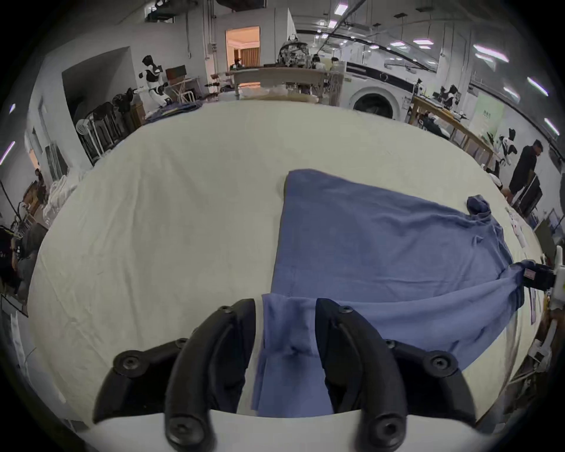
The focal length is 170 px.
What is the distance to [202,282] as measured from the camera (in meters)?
0.157

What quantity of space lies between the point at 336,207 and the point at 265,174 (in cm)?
12.4

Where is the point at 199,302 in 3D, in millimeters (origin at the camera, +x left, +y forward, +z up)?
(84, 144, -77)

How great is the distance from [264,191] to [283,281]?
0.133m

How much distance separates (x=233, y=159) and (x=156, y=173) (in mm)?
163

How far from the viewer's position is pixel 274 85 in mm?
1303

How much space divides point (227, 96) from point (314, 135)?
3473mm

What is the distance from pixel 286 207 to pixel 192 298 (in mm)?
157

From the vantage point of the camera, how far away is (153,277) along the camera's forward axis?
0.496 ft

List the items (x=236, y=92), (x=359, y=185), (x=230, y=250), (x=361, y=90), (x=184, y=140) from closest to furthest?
(x=230, y=250), (x=359, y=185), (x=184, y=140), (x=361, y=90), (x=236, y=92)

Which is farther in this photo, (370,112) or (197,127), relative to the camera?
(370,112)

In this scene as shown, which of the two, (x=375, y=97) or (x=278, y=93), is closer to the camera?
(x=375, y=97)

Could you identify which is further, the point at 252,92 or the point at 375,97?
the point at 252,92

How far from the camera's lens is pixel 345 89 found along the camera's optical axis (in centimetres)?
90.2

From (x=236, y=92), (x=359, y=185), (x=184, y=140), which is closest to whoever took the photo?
(x=359, y=185)

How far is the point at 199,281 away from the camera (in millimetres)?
157

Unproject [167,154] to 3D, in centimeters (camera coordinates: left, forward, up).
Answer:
(26.8, 30.9, 16.9)

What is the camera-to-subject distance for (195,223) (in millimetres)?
200

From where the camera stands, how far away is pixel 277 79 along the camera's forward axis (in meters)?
0.981

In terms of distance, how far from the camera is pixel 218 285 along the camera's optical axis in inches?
6.19

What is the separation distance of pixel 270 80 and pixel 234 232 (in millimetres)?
1422

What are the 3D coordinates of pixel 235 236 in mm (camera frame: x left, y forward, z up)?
(56, 192, -12)

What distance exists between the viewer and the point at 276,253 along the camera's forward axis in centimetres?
18.2
